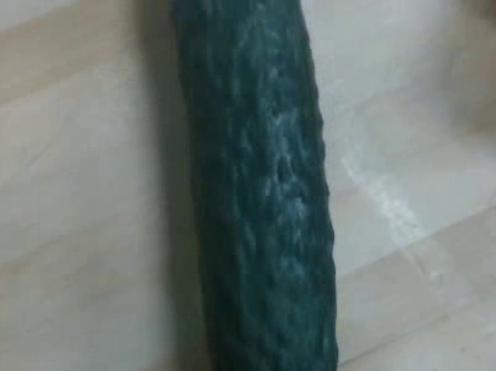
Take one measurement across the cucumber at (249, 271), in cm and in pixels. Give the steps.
Physical size ≈ 3.1 cm
Edge pixels: (201, 276), (334, 263)
Size in the image = √((334 − 201)² + (276 − 263)²) = 134 px
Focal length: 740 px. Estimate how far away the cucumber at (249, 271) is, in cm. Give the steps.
Depth = focal length × physical size ÷ size in the image = 740 × 3.1 ÷ 134 = 17.1 cm
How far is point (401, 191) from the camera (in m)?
0.234
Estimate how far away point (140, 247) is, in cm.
22.9
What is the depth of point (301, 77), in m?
0.172
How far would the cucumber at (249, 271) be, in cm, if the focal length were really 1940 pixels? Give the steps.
Depth = focal length × physical size ÷ size in the image = 1940 × 3.1 ÷ 134 = 44.9 cm
